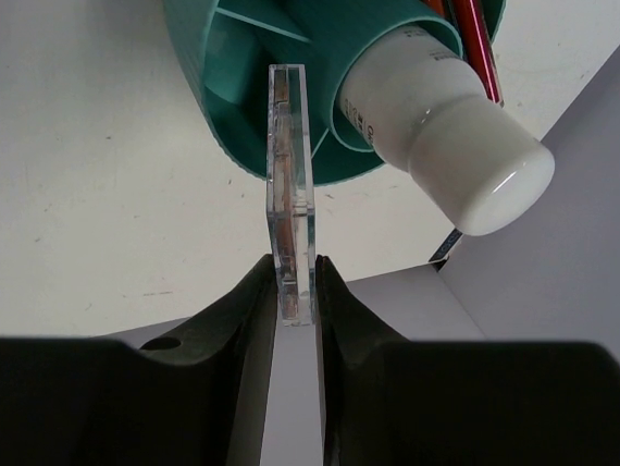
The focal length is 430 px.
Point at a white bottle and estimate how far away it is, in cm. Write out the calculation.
Position in the image: (414, 100)
Opposite edges: (365, 51), (524, 210)
Apparent size = √((524 - 365)² + (210 - 51)²) = 225 px
Physical size ≈ 7.6 cm
Depth = focal length · physical size / apparent size = 430 · 7.6 / 225 = 14.5 cm
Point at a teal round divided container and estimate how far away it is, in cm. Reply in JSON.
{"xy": [310, 3], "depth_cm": 17.0}
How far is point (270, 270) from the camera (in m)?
0.122
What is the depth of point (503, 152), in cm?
12.0
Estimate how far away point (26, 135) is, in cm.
23.9
